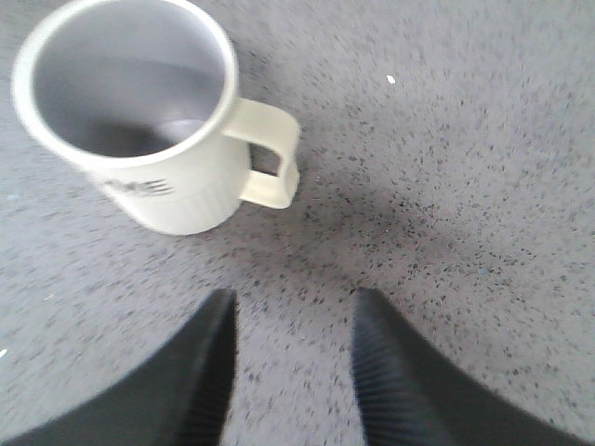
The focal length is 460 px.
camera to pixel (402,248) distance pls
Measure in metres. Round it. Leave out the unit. 0.26
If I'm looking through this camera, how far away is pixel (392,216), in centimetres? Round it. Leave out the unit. 26
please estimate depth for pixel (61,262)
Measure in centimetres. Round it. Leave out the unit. 25
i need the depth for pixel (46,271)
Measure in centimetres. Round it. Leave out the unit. 25
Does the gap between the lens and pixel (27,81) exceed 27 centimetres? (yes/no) no
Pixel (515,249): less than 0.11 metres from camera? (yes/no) no
